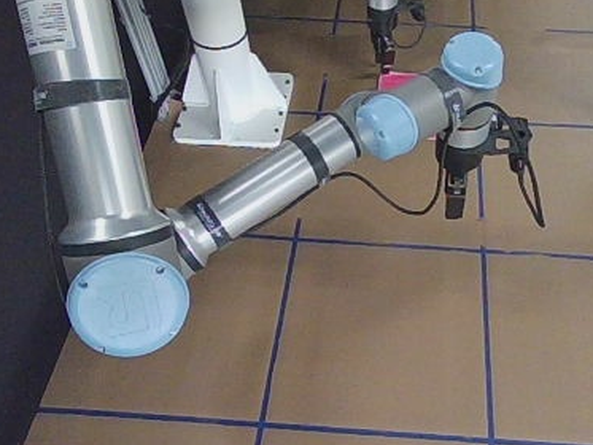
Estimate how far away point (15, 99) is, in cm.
101.9
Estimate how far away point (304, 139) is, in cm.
80.6
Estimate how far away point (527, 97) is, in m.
1.521
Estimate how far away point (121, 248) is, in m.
0.592
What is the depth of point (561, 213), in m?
1.298
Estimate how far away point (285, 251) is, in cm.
123.2
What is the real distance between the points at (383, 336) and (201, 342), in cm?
34.8
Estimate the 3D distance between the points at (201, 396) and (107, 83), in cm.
63.3
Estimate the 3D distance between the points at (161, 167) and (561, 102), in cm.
100.9
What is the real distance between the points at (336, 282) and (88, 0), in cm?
72.3
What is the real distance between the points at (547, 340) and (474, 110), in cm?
54.4
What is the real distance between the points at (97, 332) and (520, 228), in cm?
91.4
